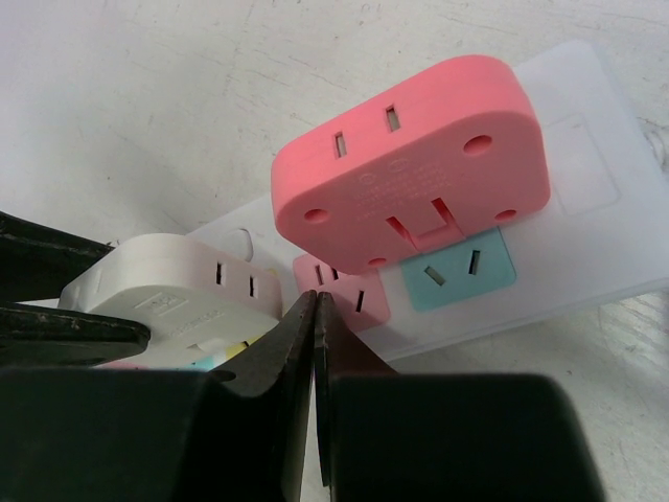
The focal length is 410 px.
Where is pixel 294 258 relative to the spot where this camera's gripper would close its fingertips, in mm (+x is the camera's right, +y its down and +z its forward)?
(-10, -16, 19)

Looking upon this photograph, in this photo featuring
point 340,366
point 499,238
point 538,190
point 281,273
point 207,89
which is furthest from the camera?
point 207,89

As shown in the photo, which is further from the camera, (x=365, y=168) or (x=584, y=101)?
(x=584, y=101)

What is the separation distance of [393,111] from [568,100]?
8.2 centimetres

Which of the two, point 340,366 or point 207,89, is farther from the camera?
point 207,89

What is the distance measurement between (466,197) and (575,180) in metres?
0.047

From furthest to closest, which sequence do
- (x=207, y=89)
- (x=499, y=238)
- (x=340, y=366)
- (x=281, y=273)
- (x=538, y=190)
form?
(x=207, y=89), (x=281, y=273), (x=499, y=238), (x=538, y=190), (x=340, y=366)

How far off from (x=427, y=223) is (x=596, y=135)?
6.5cm

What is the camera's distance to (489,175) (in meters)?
0.098

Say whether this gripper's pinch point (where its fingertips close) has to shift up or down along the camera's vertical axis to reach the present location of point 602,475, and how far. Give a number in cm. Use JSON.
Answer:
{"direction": "down", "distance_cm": 5.5}

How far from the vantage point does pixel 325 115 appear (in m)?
0.198

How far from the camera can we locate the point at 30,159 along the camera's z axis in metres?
0.333

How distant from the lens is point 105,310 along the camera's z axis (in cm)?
11.5

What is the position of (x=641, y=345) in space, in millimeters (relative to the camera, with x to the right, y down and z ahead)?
(99, 29, 131)

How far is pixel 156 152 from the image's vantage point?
0.257 metres

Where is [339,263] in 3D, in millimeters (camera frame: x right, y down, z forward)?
(1, 2, 128)

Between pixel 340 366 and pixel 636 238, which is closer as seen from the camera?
pixel 340 366

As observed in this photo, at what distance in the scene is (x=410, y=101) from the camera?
0.086 metres

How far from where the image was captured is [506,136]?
87mm

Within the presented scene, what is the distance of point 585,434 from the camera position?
13.5 centimetres

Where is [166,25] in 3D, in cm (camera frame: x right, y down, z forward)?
(-11.0, -15.2, 26.6)

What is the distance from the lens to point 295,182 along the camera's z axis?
0.096 metres

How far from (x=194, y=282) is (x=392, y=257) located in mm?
60

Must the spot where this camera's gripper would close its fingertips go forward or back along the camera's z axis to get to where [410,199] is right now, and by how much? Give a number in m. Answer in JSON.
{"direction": "back", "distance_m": 0.047}

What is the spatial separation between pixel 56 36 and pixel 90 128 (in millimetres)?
109

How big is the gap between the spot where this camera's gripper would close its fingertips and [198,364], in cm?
6.0

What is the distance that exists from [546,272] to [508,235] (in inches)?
0.63
